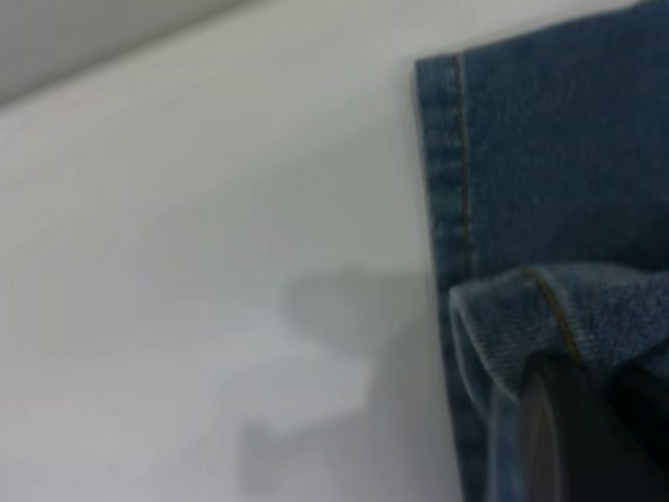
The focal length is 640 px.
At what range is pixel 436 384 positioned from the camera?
243 mm

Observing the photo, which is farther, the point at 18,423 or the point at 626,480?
the point at 18,423

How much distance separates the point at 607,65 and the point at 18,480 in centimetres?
28.0

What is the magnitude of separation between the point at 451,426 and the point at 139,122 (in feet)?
0.575

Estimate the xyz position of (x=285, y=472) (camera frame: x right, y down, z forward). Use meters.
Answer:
(-0.021, 0.081, 0.242)

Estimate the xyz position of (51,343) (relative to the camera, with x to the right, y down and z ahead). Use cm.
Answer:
(-11.5, 3.4, 25.6)

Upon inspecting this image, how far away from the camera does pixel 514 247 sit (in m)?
0.243

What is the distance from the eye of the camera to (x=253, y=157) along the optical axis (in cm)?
26.3

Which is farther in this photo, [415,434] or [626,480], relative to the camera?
[415,434]

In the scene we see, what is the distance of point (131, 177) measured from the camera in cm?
26.5

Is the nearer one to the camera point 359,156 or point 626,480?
point 626,480

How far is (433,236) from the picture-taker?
0.819 ft

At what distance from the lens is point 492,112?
0.252 m

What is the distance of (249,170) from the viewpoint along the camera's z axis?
0.262 metres

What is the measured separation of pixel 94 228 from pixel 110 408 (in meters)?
0.072

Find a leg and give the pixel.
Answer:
(522,314)

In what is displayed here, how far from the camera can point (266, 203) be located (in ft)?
0.851

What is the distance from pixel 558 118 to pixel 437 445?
0.133m
